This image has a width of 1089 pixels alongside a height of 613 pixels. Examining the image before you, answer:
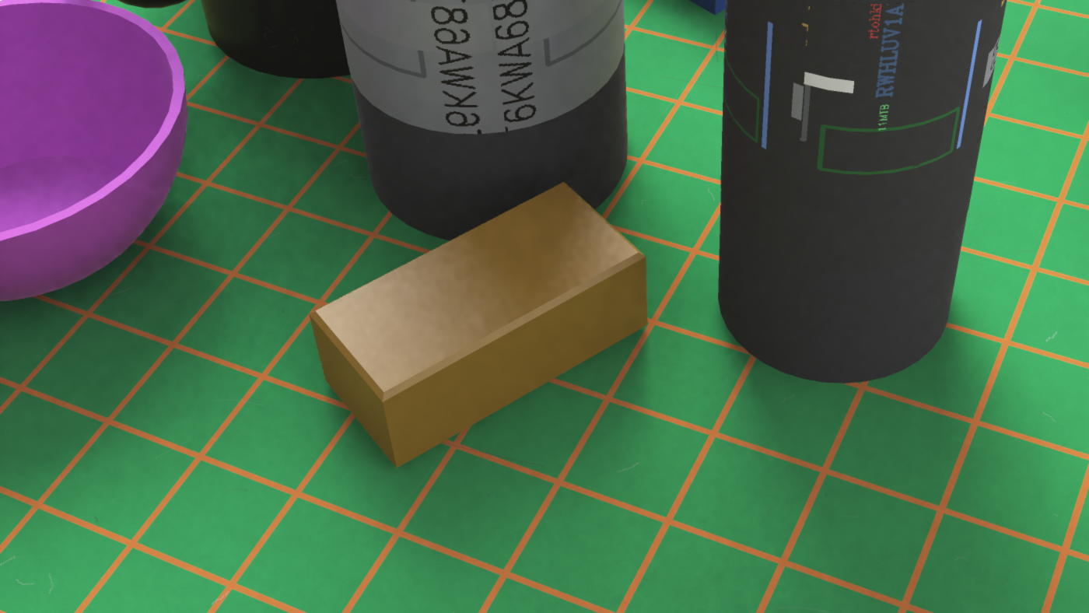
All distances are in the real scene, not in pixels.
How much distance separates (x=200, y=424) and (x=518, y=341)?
85mm

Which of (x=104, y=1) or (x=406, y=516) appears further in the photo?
(x=104, y=1)

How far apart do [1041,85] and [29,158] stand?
0.985 ft

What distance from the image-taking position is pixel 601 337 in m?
0.400

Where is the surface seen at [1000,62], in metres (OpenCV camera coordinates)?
(0.138, -0.074, 0.476)

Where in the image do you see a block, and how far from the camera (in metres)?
[481,321], 0.378 metres

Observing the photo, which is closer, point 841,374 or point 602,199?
point 841,374

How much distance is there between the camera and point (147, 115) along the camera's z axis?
1.484 ft

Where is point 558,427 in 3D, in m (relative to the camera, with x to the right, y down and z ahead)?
(0.004, 0.030, 0.389)

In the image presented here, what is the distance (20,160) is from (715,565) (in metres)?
0.243

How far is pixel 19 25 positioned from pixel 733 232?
220 millimetres

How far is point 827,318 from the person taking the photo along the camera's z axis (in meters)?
0.377

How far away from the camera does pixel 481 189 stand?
420 millimetres

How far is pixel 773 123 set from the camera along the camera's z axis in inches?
13.51

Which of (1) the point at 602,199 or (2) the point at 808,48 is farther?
(1) the point at 602,199

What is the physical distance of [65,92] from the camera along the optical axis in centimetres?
46.4

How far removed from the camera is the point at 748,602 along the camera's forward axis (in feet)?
1.154

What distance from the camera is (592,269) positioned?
387 millimetres
